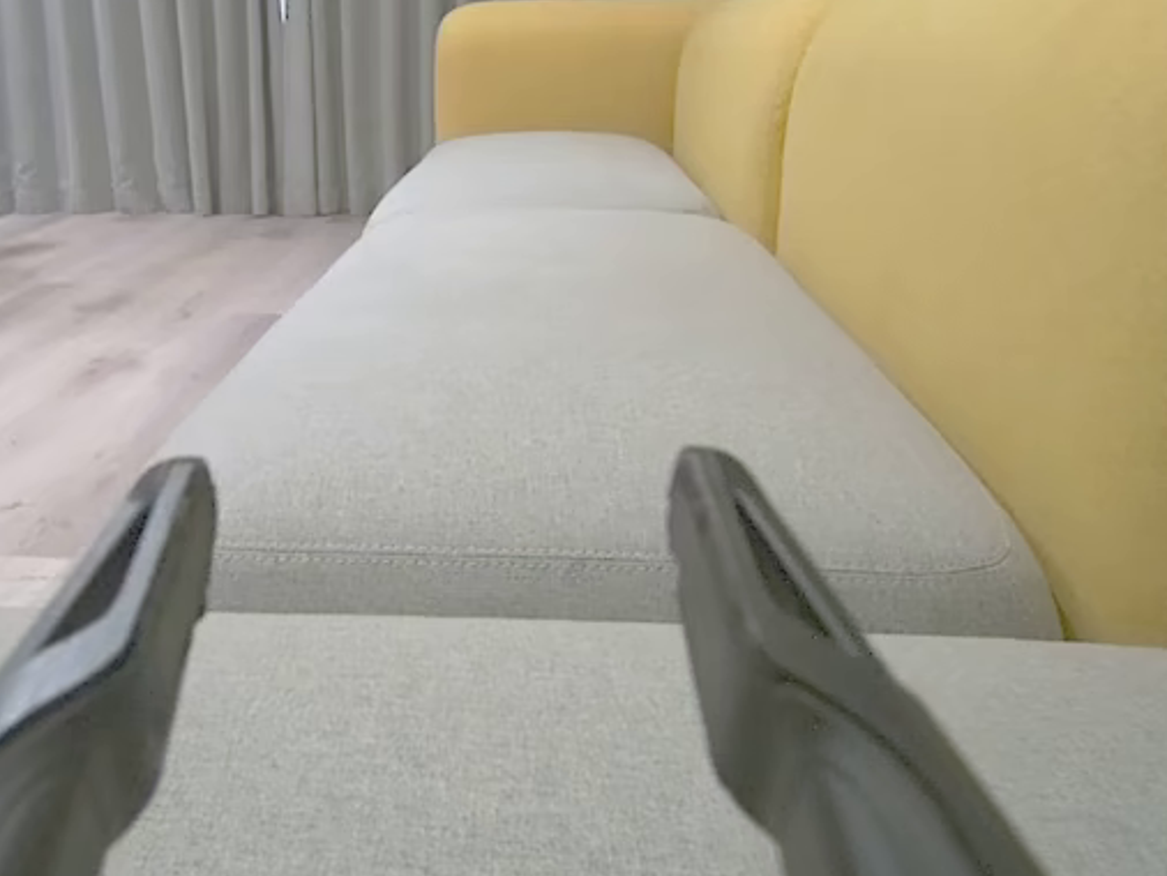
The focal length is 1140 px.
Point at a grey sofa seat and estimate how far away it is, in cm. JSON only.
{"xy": [439, 436], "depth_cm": 71.9}
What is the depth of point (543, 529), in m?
0.64
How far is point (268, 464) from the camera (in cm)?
70.0
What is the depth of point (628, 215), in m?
1.50
